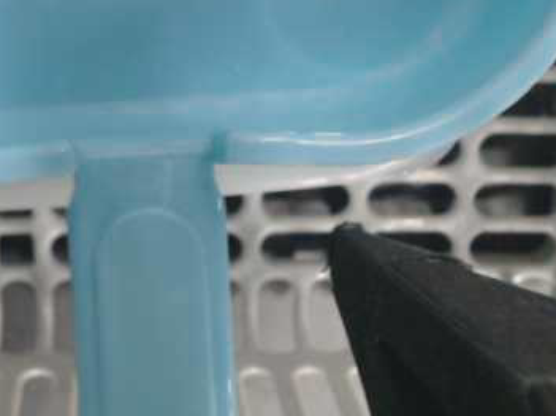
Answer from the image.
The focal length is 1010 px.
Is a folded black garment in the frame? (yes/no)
No
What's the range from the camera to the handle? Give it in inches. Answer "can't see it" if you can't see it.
5.8
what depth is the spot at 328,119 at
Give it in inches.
6.3
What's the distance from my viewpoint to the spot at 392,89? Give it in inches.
6.5
